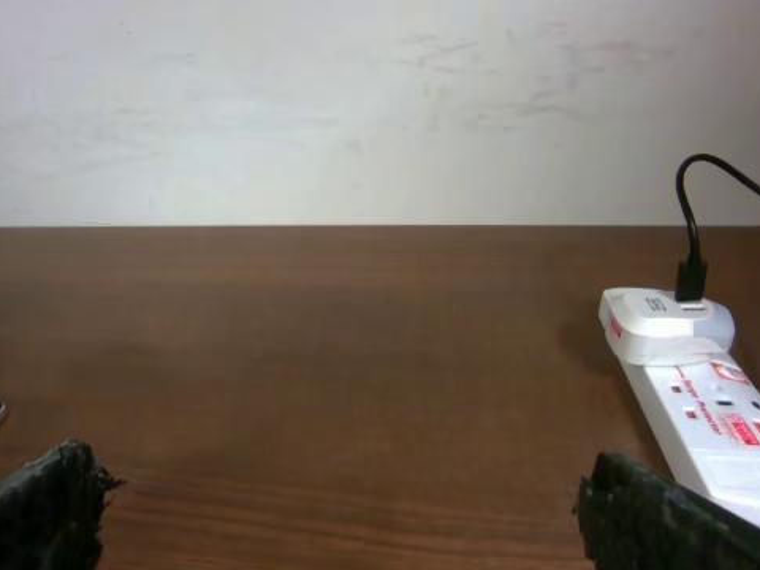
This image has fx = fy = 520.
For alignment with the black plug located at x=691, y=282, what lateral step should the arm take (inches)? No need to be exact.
About 9 in to the right, I think.
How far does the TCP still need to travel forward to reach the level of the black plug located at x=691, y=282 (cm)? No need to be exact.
The black plug located at x=691, y=282 is 23 cm ahead.
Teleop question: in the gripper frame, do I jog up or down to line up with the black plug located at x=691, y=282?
You'd move down.
